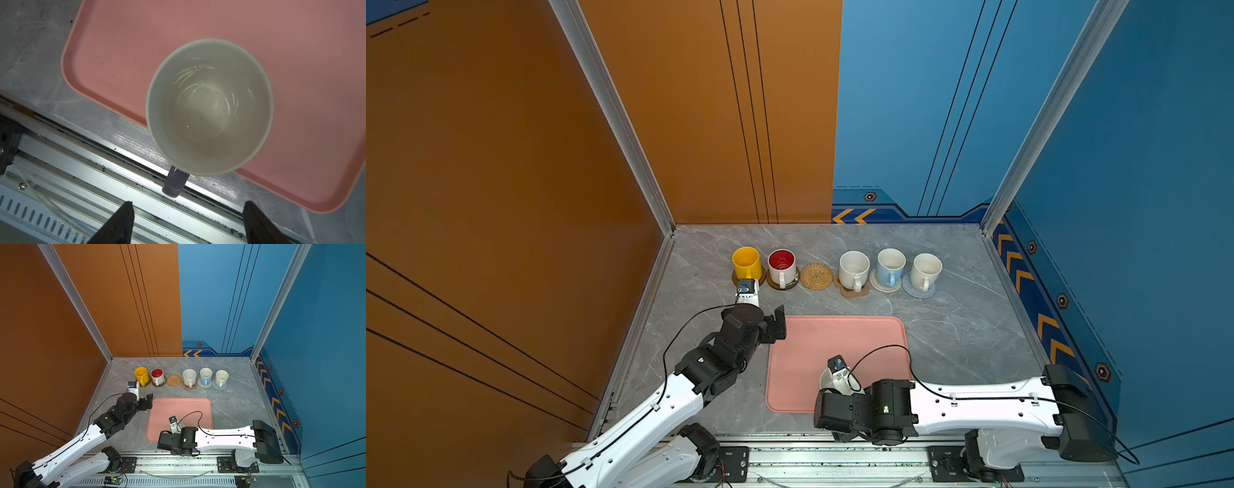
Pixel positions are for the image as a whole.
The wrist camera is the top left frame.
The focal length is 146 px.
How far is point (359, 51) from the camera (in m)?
0.179
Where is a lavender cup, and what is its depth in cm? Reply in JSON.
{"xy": [209, 107], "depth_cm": 17.7}
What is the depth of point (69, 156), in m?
0.196
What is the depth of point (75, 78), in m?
0.183
